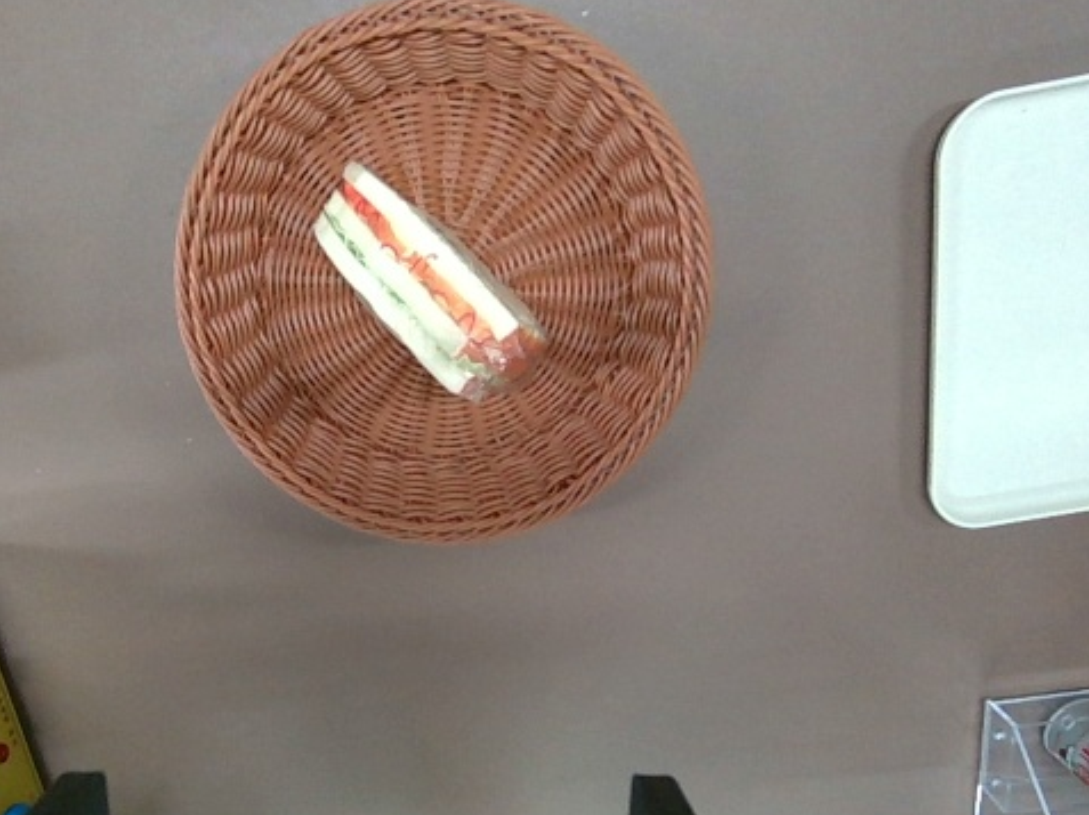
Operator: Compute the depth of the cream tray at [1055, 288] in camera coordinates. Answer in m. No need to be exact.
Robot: 0.53 meters
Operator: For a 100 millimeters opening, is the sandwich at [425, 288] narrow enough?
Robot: yes
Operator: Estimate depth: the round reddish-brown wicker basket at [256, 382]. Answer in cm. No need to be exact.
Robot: 52 centimeters
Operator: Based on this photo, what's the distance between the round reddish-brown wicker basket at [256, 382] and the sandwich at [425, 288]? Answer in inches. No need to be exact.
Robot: 5 inches
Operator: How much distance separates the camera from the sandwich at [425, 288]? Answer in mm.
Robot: 437 millimeters
